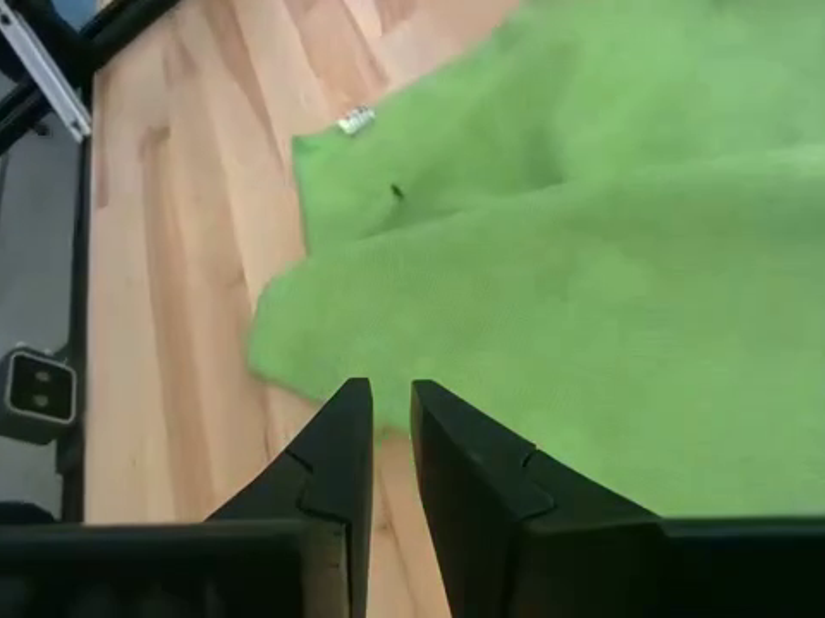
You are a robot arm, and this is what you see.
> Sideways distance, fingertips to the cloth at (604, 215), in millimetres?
Looks like 95 mm to the right.
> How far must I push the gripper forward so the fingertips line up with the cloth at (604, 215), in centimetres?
Close to 13.8 cm.
